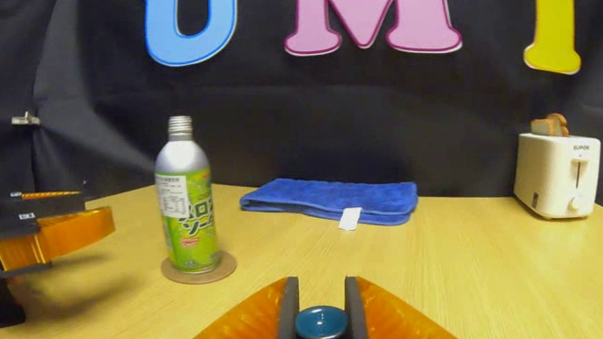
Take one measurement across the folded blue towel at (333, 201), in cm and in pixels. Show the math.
True size ≈ 36.8 cm
Endpoints: (240, 199), (416, 204)
Size in pixels = √((416 − 240)² + (204 − 199)²) = 176 px
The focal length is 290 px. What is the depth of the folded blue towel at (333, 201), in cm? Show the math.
Depth = focal length × true size ÷ size in pixels = 290 × 36.8 ÷ 176 = 60.6 cm
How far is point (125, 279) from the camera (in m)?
0.26
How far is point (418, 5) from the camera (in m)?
0.51
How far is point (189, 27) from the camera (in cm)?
60.6
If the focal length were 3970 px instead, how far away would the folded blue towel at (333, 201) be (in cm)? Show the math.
Depth = focal length × true size ÷ size in pixels = 3970 × 36.8 ÷ 176 = 830.1 cm
